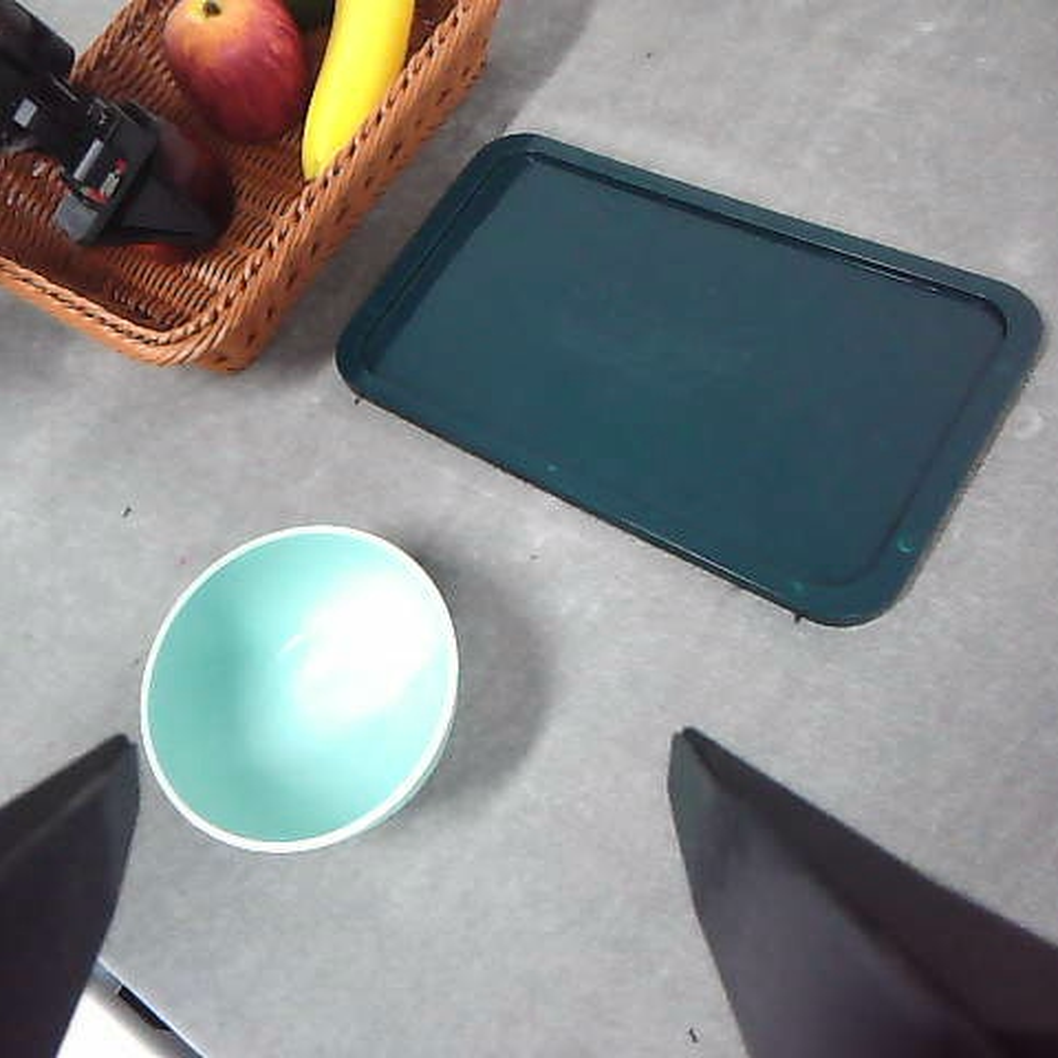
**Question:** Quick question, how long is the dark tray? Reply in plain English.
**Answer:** Approximately 267 mm.

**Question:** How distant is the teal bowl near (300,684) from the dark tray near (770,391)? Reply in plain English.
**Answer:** Around 230 mm.

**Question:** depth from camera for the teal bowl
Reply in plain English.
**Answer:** The camera is 413 mm from the teal bowl.

